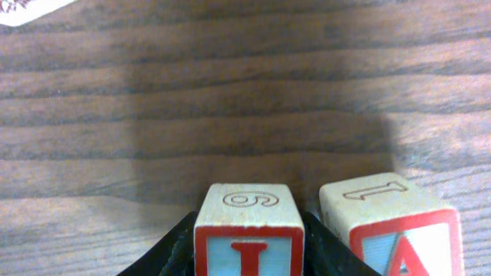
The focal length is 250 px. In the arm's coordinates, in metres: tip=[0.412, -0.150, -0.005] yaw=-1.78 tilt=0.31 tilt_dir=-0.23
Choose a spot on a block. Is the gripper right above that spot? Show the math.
Block: pixel (249, 231)
Spot straight below the gripper: (244, 226)
Offset right in the image ~ 0.000 m
Offset up in the image ~ 0.012 m
Image right, in the arm's axes = (cos(yaw), sin(yaw)) = (cos(-1.78), sin(-1.78)) = (-0.208, -0.978)
Image up, in the arm's axes = (-sin(yaw), cos(yaw)) = (0.978, -0.208)
Move = offset right * image right + offset up * image up = 0.000 * (-0.208, -0.978) + 0.012 * (0.978, -0.208) = (0.012, -0.002) m
New position = tip + move = (0.412, -0.150) + (0.012, -0.002) = (0.424, -0.152) m
Length of the move = sqrt(0.012**2 + (-0.002)**2) = 0.012 m
Lined up (within 0.02 m)? 0.012 < 0.02, so yes
